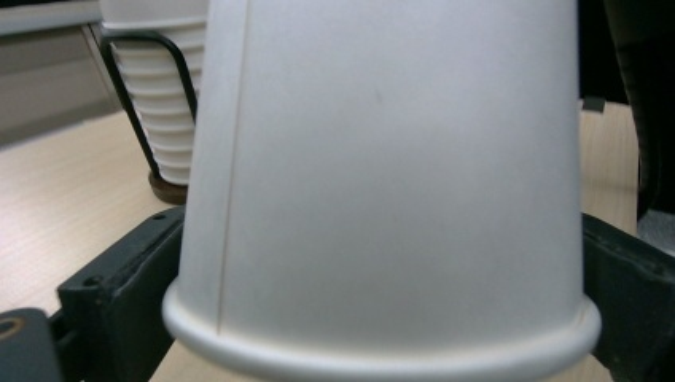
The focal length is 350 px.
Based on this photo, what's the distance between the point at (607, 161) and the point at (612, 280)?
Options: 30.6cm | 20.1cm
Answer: 30.6cm
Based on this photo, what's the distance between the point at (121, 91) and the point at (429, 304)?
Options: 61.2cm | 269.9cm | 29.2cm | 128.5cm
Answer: 29.2cm
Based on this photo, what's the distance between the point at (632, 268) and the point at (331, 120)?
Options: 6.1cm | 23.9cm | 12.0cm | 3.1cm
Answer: 6.1cm
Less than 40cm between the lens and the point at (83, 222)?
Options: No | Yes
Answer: Yes
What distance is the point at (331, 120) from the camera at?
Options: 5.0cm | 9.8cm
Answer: 5.0cm
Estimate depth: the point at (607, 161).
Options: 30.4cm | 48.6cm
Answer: 30.4cm
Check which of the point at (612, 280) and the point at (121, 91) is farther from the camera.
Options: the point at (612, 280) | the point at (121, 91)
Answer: the point at (121, 91)
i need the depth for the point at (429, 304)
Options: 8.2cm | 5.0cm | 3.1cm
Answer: 5.0cm
